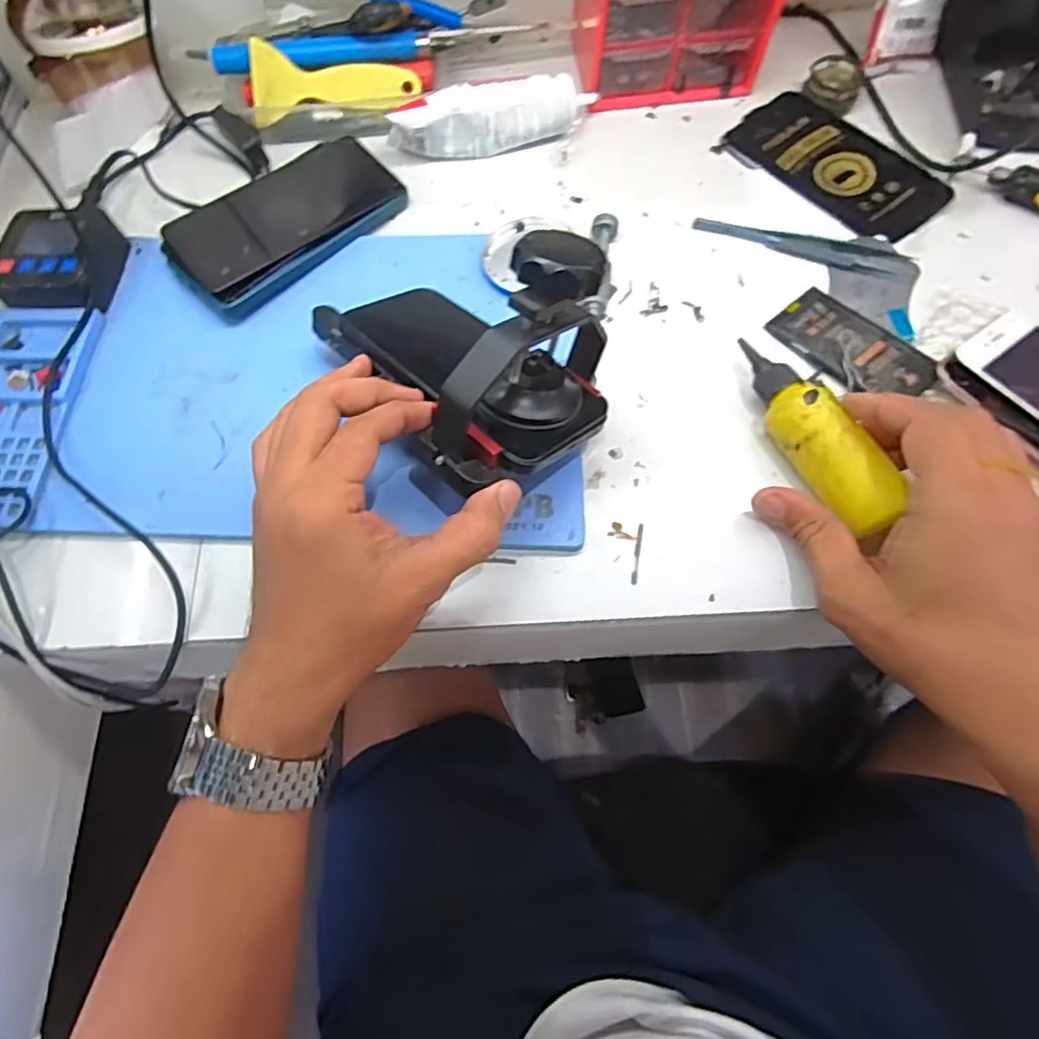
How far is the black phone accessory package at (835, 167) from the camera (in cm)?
43.1
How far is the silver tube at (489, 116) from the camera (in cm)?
45.4
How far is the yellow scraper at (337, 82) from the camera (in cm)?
47.1
